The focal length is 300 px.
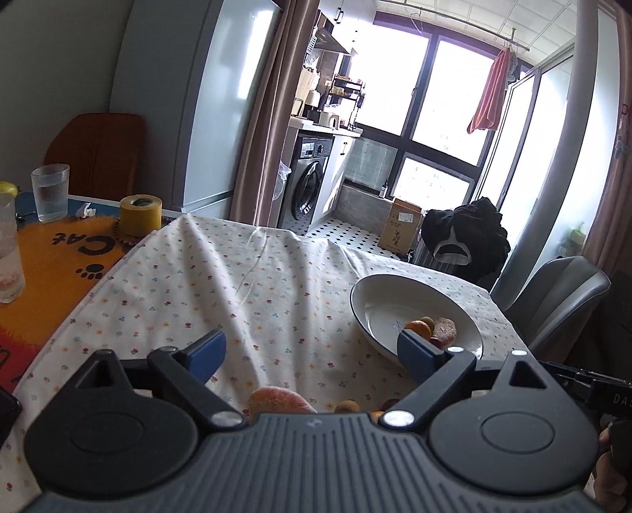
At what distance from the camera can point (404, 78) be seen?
233.5 centimetres

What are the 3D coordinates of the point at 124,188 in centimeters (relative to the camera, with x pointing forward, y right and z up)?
(81.8, -63.0, 25.2)

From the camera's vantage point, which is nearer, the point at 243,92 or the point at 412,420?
the point at 412,420

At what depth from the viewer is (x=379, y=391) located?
29.6 centimetres

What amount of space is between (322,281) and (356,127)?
262.2cm

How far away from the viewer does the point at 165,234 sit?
43.4cm

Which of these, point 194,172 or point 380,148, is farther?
point 380,148

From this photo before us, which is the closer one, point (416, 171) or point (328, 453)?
point (328, 453)

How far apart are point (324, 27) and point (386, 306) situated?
1.872 metres

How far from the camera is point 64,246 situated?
13.80 inches

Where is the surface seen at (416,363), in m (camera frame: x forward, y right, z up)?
(0.114, 0.044, -0.042)

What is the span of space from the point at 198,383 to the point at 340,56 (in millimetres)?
3123

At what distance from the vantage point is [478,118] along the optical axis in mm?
1744

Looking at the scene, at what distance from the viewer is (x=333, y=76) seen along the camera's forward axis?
96.75 inches

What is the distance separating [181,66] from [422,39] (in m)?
2.526

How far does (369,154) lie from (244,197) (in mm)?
1951

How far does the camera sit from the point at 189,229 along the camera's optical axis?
0.480 m

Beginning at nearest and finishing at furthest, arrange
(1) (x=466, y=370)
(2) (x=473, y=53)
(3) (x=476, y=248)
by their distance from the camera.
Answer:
(1) (x=466, y=370) < (3) (x=476, y=248) < (2) (x=473, y=53)

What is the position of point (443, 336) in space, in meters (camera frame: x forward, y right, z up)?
(0.374, 0.184, -0.103)

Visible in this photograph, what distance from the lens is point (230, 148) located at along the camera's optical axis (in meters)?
1.081

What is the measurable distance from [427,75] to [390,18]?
733 millimetres

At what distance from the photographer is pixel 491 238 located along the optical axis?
113.3cm

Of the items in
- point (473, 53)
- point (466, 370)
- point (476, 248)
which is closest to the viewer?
point (466, 370)
